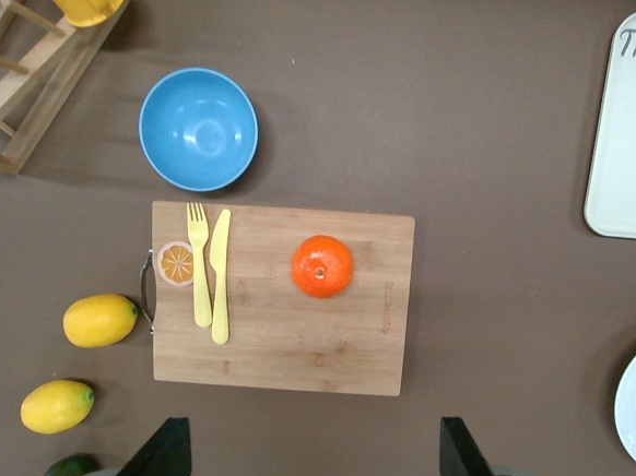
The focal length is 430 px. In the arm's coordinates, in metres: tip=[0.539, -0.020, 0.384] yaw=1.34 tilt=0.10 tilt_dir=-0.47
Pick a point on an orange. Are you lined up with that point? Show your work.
Orange: pixel (321, 262)
Going straight down, the gripper lands at: (340, 270)
Offset right in the image ~ -0.021 m
Offset up in the image ~ 0.010 m
Image right, in the arm's axes = (cos(yaw), sin(yaw)) = (cos(1.34), sin(1.34)) = (0.229, 0.973)
Image up, in the arm's axes = (-sin(yaw), cos(yaw)) = (-0.973, 0.229)
Move = offset right * image right + offset up * image up = -0.021 * (0.229, 0.973) + 0.010 * (-0.973, 0.229) = (-0.015, -0.018) m
New position = tip + move = (0.539, -0.020) + (-0.015, -0.018) = (0.524, -0.038) m
Length of the move = sqrt((-0.015)**2 + (-0.018)**2) = 0.023 m
Lined up (within 0.02 m)? 0.023 >= 0.02, so no
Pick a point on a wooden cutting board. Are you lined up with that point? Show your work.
Wooden cutting board: pixel (294, 341)
Going straight down, the gripper lands at: (340, 270)
Offset right in the image ~ -0.064 m
Offset up in the image ~ -0.103 m
Image right, in the arm's axes = (cos(yaw), sin(yaw)) = (cos(1.34), sin(1.34)) = (0.229, 0.973)
Image up, in the arm's axes = (-sin(yaw), cos(yaw)) = (-0.973, 0.229)
Move = offset right * image right + offset up * image up = -0.064 * (0.229, 0.973) + (-0.103) * (-0.973, 0.229) = (0.086, -0.086) m
New position = tip + move = (0.539, -0.020) + (0.086, -0.086) = (0.625, -0.106) m
Length of the move = sqrt(0.086**2 + (-0.086)**2) = 0.122 m
Lined up (within 0.02 m)? 0.122 >= 0.02, so no
